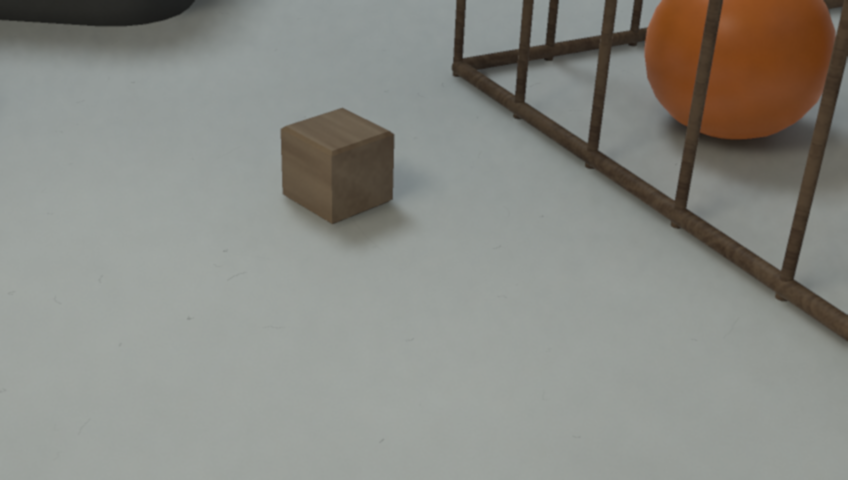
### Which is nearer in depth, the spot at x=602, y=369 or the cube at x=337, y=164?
spot at x=602, y=369

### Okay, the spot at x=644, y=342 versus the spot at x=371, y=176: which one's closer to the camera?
spot at x=644, y=342

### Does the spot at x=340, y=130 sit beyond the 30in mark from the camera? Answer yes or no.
No.

